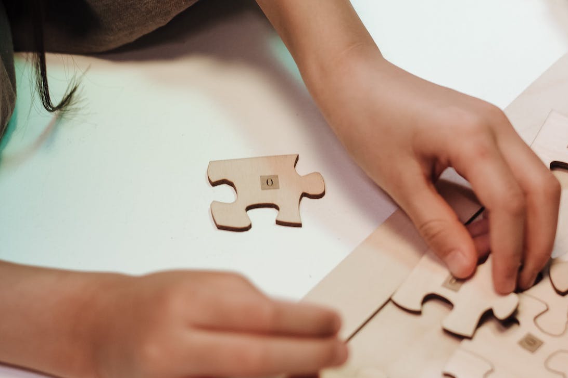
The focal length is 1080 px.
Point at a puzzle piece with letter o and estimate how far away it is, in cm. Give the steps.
Pixel: (262, 189)
Opposite edges: (212, 202), (324, 183)
Apparent span = √((324 - 212)² + (202 - 183)²) = 114 px
True span ≈ 4.7 cm
Depth = focal length × true span / apparent span = 1080 × 4.7 / 114 = 44.5 cm
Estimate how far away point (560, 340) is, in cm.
39.4
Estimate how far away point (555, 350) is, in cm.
39.1
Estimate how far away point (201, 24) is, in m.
0.53
